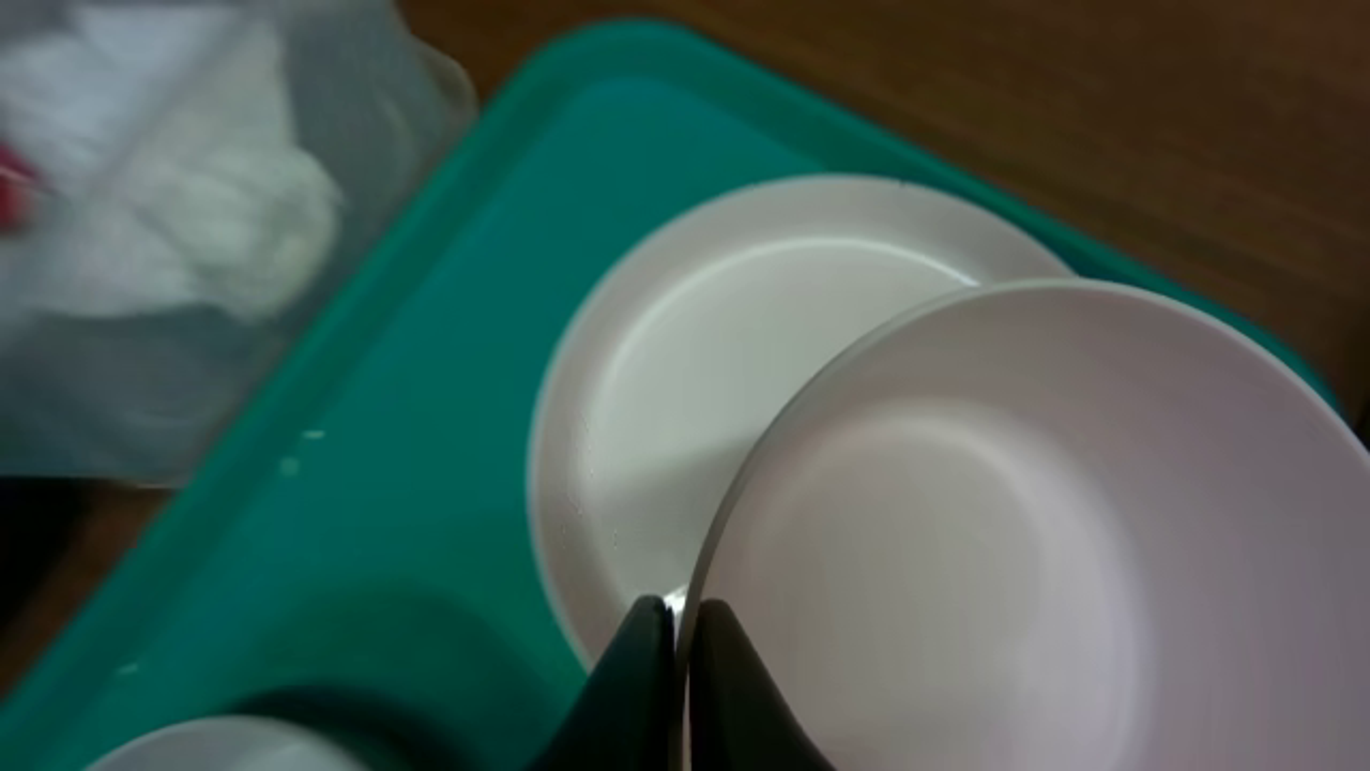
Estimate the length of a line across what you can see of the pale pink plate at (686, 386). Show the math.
Physical size: about 16.6 cm
Edge pixels: (530, 524), (937, 193)
Apparent size = sqrt((937 - 530)^2 + (524 - 193)^2) = 525 px
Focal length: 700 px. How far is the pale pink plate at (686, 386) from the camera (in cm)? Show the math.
Distance from the camera = focal length * physical size / apparent size = 700 * 16.6 / 525 = 22.1 cm
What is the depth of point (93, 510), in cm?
23.7
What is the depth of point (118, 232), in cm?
22.2
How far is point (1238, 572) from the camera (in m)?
0.126
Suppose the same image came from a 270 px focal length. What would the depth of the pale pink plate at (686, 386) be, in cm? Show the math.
Distance from the camera = focal length * physical size / apparent size = 270 * 16.6 / 525 = 8.5 cm
